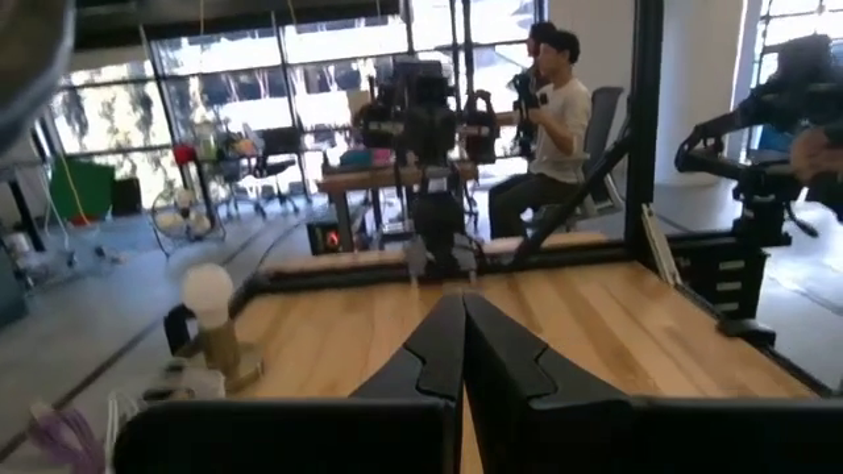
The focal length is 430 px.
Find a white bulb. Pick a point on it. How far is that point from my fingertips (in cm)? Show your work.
Where the fingertips would meet: at (464, 315), depth ≈ 11.0 cm
White bulb: at (206, 285), depth ≈ 50.4 cm
Forward = object depth − fingertip depth = 50.4 − 11.0 = 39.4 cm
Right of the fingertips ≈ -26.9 cm
Down from the fingertips ≈ 3.3 cm
Distance = √(forward² + right² + down²) = √(39.4² + (-26.9)² + 3.3²) = 47.8 cm
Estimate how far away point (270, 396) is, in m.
0.510
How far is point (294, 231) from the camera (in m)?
4.145
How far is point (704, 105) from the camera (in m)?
3.813
